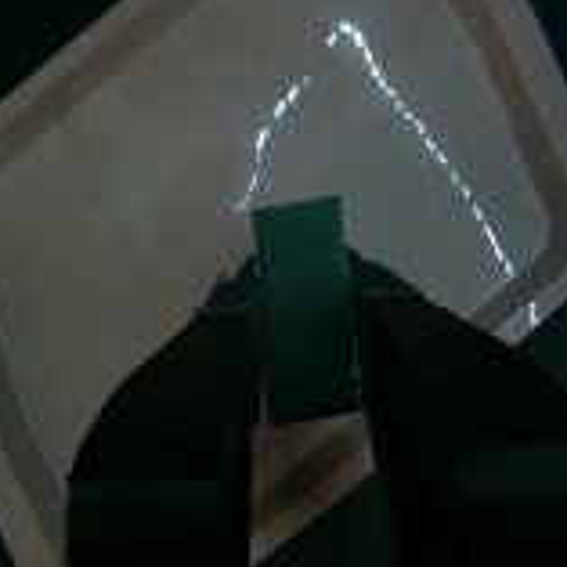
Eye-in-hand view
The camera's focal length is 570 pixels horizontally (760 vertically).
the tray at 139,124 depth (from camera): 20.1 centimeters
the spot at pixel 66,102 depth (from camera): 20.1 centimeters
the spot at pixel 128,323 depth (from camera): 19.5 centimeters
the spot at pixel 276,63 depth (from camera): 20.1 centimeters
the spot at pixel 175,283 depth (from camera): 19.6 centimeters
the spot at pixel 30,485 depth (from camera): 18.7 centimeters
